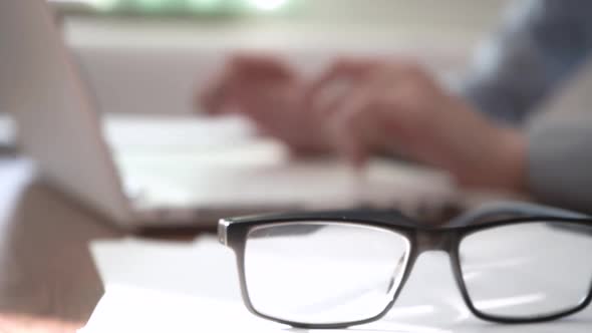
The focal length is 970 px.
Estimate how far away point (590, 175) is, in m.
0.435
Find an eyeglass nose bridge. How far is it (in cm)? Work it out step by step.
Position in the image: (434, 241)
Endpoints: (415, 241), (454, 241)
Size in the image = 454 − 415 = 39 px
Real size ≈ 1.2 cm
Distance from the camera = focal length × real size / size in the image = 970 × 1.2 / 39 = 29.8 cm
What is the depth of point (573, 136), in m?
0.446
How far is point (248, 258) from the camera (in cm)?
30.2
